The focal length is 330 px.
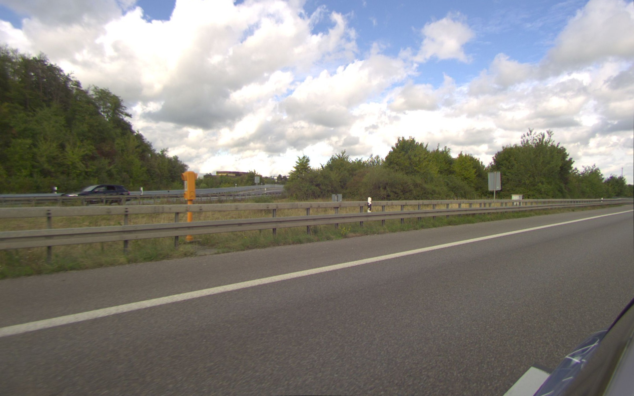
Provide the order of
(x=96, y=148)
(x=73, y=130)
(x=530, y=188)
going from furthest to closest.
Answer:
(x=96, y=148) → (x=73, y=130) → (x=530, y=188)

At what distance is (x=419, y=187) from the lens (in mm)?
29435

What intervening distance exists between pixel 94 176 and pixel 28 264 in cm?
5748

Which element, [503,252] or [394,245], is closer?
[503,252]

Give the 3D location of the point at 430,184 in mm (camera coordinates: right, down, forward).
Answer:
(10740, -816, 29924)

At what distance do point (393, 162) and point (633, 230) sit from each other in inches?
915

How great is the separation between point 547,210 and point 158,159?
7845 cm

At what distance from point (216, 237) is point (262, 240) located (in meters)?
1.66

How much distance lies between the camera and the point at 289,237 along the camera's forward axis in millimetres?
9621

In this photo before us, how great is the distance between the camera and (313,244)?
30.4 ft

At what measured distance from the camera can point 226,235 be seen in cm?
943

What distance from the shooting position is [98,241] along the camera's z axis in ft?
22.3

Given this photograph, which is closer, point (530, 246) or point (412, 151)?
point (530, 246)

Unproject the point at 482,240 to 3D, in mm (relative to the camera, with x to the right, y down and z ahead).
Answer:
(5360, 1403, 10368)

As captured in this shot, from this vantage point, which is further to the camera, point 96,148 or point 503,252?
point 96,148

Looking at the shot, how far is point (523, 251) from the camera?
853cm

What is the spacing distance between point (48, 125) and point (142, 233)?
60.1 m

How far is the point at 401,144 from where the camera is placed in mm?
34308

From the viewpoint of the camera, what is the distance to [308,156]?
130ft

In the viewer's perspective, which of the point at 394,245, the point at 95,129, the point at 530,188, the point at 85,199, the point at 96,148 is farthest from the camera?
the point at 95,129

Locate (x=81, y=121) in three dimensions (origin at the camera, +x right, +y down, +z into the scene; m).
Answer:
(-45.49, -13.71, 64.39)

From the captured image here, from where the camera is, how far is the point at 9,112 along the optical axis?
161 ft

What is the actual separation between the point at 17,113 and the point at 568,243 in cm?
6469
